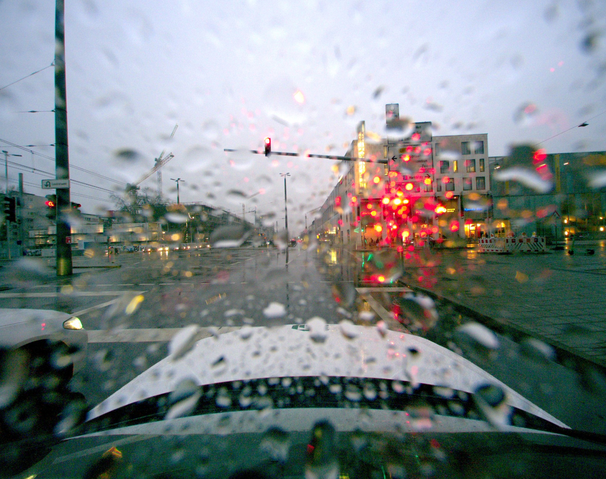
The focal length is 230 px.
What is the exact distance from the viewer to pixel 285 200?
46114 mm

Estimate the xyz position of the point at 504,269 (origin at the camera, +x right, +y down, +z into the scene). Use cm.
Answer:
(758, 120, 873)

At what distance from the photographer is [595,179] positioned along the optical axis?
153ft

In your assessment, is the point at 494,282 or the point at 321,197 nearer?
the point at 494,282

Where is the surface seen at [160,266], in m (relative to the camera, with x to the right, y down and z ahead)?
(-8.31, 1.61, 12.81)

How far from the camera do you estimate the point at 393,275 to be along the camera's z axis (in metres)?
8.99

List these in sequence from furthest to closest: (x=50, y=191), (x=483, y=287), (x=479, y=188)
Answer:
1. (x=479, y=188)
2. (x=50, y=191)
3. (x=483, y=287)

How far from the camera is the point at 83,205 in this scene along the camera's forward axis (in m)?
10.6

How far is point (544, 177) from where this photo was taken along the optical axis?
47.1 meters

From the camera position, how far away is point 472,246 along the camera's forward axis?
76.2ft

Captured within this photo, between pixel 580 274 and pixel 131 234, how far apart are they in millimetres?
84565

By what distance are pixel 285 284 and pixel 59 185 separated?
11246mm

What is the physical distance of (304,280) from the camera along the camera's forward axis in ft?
26.6

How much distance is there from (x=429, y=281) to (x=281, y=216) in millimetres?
33874

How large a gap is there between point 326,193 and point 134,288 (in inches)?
2029

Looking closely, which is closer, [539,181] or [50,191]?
[50,191]

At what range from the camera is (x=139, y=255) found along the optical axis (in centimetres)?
6432

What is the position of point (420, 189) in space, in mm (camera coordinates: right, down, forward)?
(22364, -9539, 44674)

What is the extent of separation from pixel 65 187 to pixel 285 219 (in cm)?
3651

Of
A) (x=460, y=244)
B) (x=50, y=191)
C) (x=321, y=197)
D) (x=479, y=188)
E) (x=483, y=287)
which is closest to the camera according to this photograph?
(x=483, y=287)

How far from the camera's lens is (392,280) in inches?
322

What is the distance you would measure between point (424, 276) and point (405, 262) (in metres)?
4.51

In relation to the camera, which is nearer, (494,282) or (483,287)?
(483,287)
